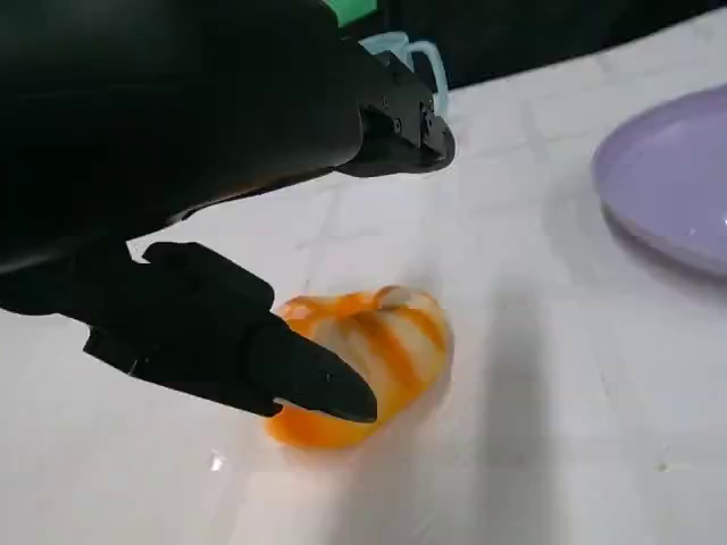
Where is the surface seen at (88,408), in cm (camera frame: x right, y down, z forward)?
(-19.0, 9.1, 30.0)

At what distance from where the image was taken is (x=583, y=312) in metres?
0.23

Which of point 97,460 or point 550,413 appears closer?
point 550,413

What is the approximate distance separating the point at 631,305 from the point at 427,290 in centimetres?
11.3

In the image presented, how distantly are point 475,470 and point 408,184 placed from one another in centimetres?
26.7

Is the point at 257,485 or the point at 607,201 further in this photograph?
the point at 607,201

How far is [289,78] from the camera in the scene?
0.241ft

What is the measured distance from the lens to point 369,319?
0.21 meters

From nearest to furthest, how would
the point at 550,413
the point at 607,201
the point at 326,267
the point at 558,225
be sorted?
1. the point at 550,413
2. the point at 607,201
3. the point at 558,225
4. the point at 326,267

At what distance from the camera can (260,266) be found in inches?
14.60

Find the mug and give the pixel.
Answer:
(439, 74)

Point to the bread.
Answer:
(369, 370)

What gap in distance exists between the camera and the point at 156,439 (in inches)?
10.21

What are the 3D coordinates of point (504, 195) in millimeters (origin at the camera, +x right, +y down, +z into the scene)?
(103, -60, 341)

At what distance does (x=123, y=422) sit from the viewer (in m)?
0.28

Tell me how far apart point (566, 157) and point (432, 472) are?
275mm

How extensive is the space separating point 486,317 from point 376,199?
0.593ft

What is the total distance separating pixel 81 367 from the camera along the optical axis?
1.117ft

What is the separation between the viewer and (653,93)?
1.287 feet
